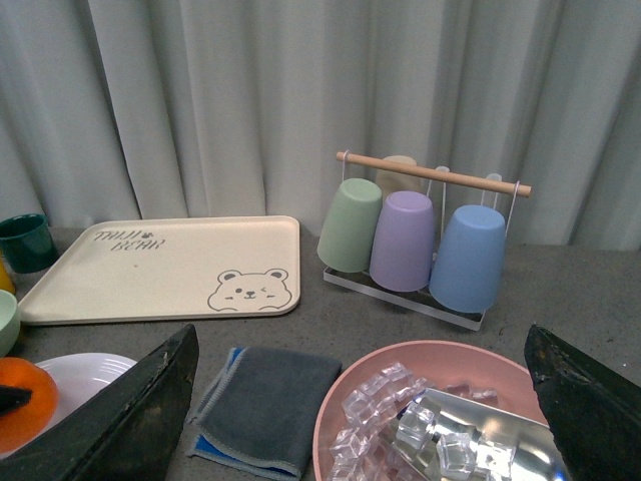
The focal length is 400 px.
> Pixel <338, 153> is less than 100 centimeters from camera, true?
Yes
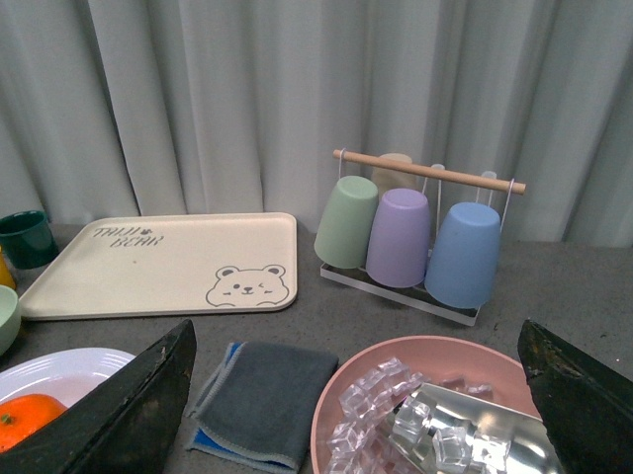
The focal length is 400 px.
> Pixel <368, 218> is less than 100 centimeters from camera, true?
Yes
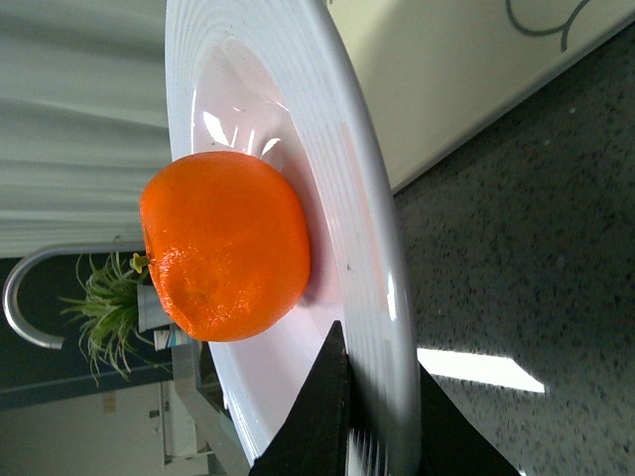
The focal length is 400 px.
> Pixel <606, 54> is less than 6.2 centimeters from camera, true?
No
